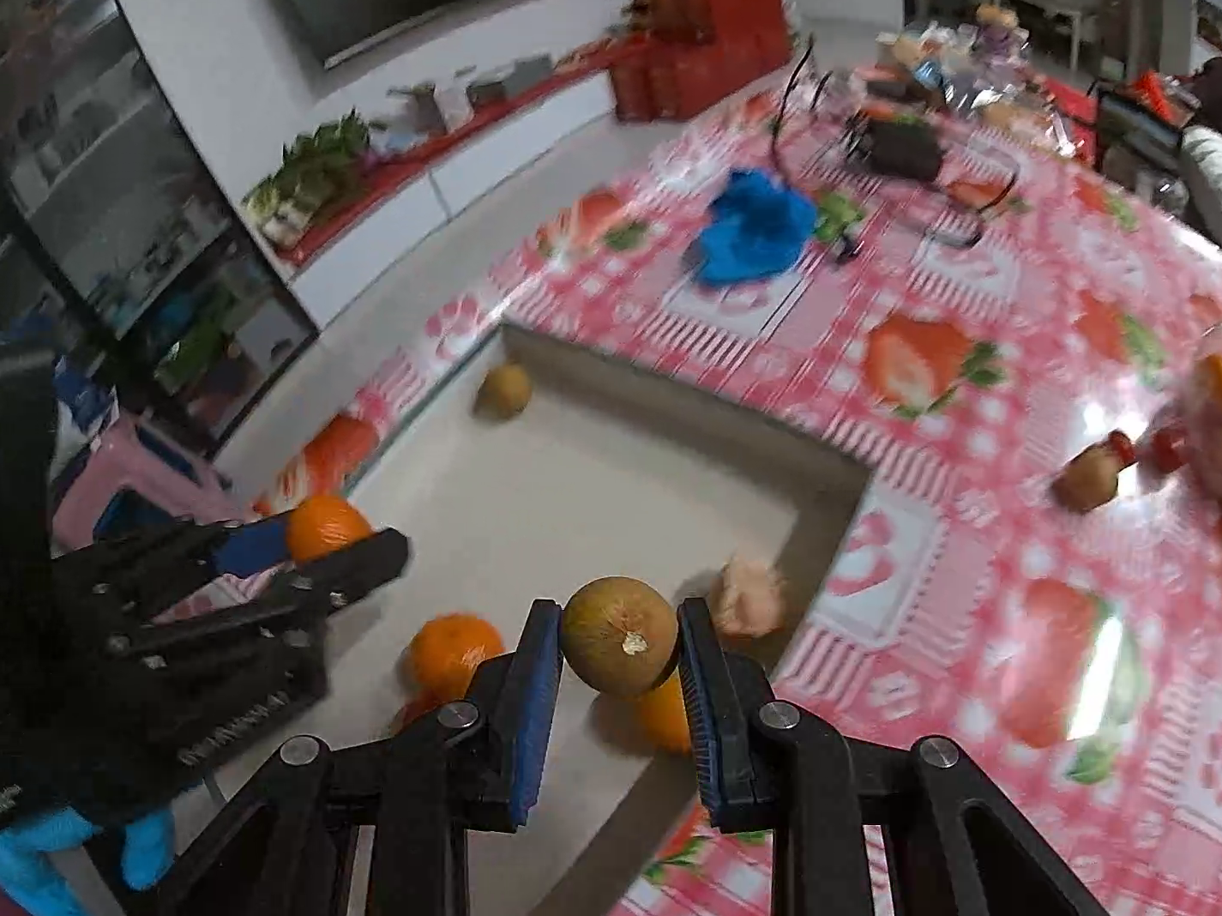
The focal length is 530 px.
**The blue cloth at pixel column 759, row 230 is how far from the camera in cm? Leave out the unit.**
31.4

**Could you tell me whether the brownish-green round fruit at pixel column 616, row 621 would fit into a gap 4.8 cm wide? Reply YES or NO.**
YES

